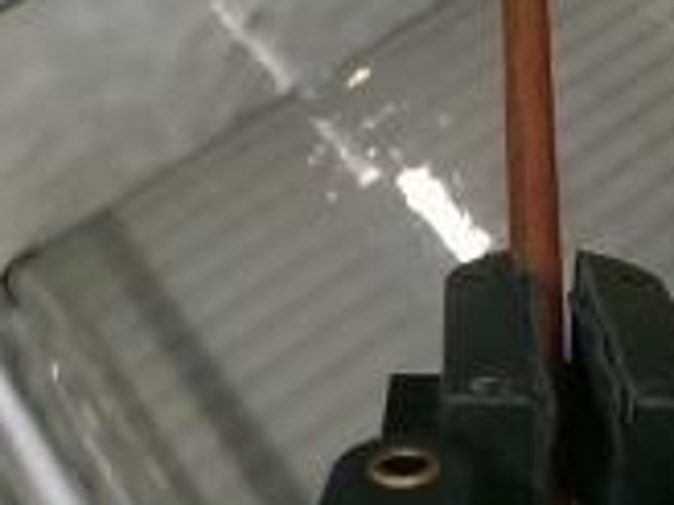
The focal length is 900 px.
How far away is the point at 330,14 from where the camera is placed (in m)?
0.255

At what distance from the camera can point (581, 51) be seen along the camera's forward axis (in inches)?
10.33

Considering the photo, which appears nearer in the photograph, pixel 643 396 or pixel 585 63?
pixel 643 396

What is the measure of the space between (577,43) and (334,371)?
0.406ft

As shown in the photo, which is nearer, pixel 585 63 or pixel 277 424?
pixel 277 424

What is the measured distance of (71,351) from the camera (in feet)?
0.796

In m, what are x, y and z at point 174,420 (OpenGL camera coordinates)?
(-0.040, -0.042, -0.230)

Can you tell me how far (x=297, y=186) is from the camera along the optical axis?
0.255 metres

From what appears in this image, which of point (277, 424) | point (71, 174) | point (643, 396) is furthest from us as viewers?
point (71, 174)

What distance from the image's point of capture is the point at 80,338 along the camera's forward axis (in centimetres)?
24.4

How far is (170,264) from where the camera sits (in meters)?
0.250

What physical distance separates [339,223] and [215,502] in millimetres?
80

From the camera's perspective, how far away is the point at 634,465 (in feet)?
0.235

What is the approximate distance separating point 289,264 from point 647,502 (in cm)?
17.7

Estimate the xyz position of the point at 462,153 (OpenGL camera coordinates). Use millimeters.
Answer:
(36, 28, -252)

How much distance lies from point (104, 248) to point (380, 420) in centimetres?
9.2

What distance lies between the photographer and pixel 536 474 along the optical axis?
0.241 ft

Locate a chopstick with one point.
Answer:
[532, 75]
